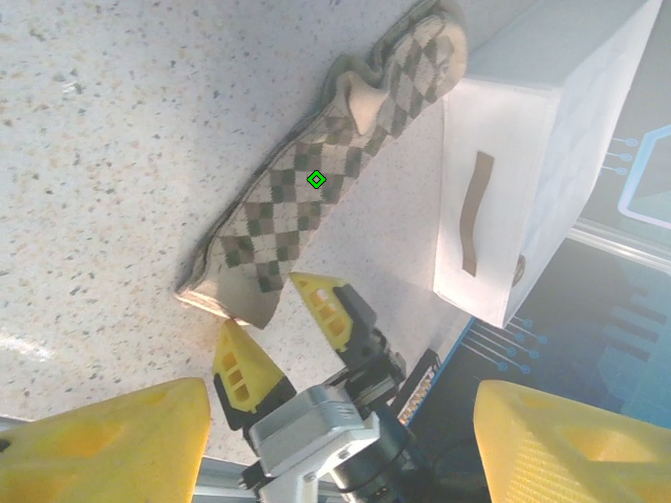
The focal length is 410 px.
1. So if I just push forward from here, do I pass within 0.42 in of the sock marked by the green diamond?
nope
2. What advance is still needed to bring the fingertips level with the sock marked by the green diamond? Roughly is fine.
9 in
